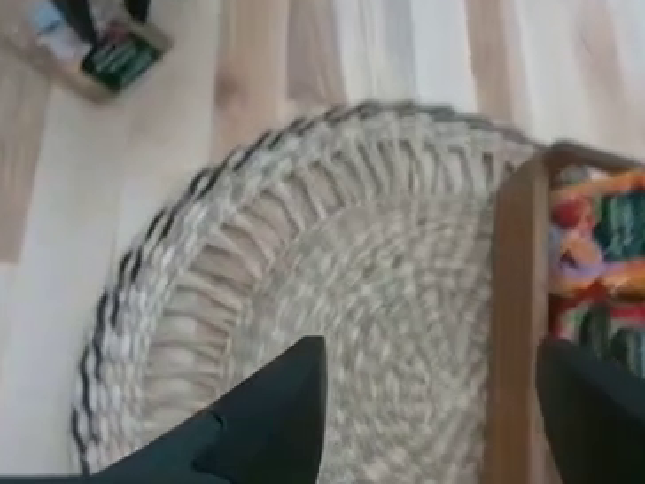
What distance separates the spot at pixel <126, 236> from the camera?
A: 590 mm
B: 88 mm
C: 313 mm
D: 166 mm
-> C: 313 mm
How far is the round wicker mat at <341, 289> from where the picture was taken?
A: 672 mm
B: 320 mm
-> B: 320 mm
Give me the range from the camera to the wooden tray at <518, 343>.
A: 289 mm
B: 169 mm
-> A: 289 mm
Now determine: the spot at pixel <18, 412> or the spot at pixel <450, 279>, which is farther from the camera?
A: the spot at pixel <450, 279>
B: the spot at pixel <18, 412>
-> A: the spot at pixel <450, 279>
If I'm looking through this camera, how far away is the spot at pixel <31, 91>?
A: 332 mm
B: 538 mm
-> A: 332 mm
